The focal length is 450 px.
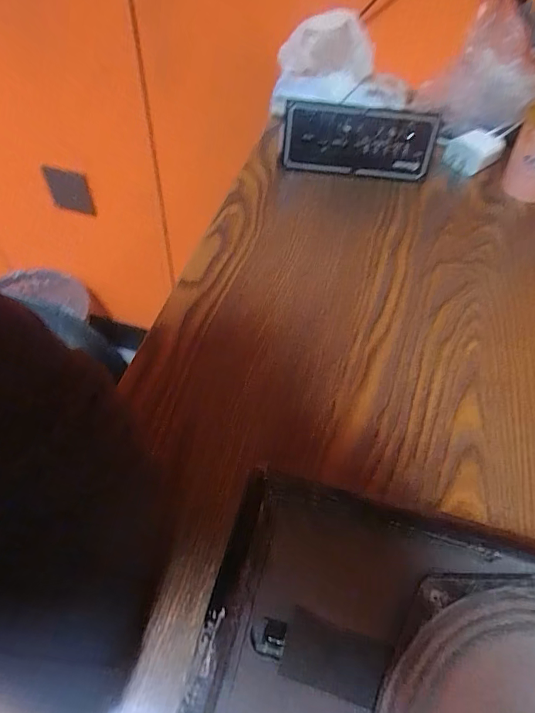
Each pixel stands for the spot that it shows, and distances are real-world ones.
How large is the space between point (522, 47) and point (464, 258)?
20.6cm

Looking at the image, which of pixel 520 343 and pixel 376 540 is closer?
pixel 376 540

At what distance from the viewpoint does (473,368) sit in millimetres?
332

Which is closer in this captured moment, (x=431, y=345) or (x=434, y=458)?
(x=434, y=458)

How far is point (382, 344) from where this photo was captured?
34.2cm

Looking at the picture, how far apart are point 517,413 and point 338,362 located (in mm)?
128

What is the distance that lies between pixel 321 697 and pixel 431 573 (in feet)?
0.19

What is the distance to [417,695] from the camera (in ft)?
0.49

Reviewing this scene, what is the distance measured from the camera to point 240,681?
5.95 inches

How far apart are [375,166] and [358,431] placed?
0.29 m

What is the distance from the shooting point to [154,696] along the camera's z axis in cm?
21.7

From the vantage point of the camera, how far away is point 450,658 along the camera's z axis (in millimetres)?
158

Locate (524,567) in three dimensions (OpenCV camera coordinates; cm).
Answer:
(9.9, 8.1, 17.4)

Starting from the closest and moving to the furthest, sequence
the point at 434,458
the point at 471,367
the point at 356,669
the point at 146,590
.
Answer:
1. the point at 356,669
2. the point at 146,590
3. the point at 434,458
4. the point at 471,367

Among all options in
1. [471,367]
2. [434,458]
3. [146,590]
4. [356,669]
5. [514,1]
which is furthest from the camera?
[514,1]

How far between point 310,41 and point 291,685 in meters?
0.53

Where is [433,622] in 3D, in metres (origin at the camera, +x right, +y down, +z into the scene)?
(0.060, 0.096, 0.162)

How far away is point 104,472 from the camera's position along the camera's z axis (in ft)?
0.80

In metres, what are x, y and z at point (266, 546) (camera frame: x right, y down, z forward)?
(0.000, 0.074, 0.175)

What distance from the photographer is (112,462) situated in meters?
0.24

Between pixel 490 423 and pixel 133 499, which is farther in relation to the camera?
pixel 490 423

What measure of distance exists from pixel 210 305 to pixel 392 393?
0.469ft

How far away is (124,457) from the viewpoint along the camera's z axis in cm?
24.4
